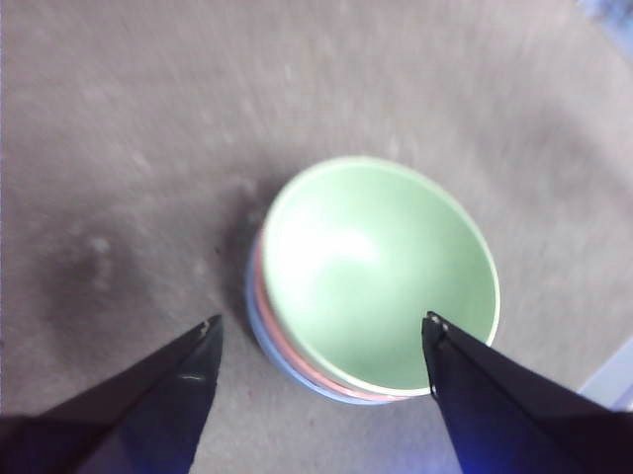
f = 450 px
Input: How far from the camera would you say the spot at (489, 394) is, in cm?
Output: 7.9 centimeters.
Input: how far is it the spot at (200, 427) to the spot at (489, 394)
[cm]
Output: 5.0 centimeters.
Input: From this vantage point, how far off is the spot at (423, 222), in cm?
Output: 32.2 centimeters.
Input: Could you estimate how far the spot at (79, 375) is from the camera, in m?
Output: 0.280 meters.
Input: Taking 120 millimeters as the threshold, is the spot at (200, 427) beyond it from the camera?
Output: No.
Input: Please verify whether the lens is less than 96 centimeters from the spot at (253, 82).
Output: Yes.
